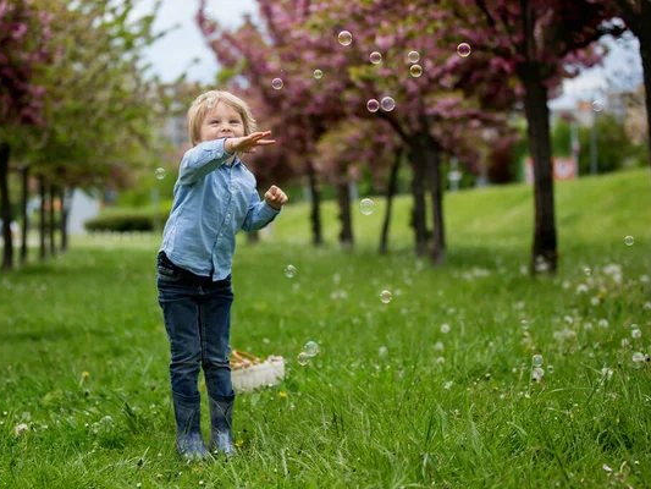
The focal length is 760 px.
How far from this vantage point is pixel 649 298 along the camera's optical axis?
23.9 ft

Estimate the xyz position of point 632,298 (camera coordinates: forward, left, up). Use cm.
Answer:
(709, -285, -51)

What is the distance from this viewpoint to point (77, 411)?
468cm

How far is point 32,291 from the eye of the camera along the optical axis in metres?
11.8

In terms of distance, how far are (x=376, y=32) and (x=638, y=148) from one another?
36.3 ft

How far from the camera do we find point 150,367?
6.00 m

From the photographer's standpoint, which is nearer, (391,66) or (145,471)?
(145,471)

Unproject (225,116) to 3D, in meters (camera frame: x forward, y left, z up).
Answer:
(3.93, 0.52, 0.66)

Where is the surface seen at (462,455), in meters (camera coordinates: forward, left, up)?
(3.22, -0.58, -0.89)

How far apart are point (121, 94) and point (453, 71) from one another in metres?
6.17

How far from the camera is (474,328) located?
6.38 m

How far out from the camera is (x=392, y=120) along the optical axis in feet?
51.5

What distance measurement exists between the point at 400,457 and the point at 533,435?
2.08 feet

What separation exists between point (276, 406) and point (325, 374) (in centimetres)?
46

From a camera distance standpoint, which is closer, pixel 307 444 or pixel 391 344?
pixel 307 444

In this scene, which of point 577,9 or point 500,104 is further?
point 500,104

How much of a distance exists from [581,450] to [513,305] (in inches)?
175

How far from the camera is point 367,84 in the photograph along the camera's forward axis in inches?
586

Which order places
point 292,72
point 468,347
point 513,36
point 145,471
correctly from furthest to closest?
point 292,72
point 513,36
point 468,347
point 145,471

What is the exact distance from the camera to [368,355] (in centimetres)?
562

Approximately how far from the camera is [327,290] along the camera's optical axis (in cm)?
1089

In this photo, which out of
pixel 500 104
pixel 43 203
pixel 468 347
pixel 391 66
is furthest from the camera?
pixel 43 203

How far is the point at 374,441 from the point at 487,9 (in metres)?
8.51
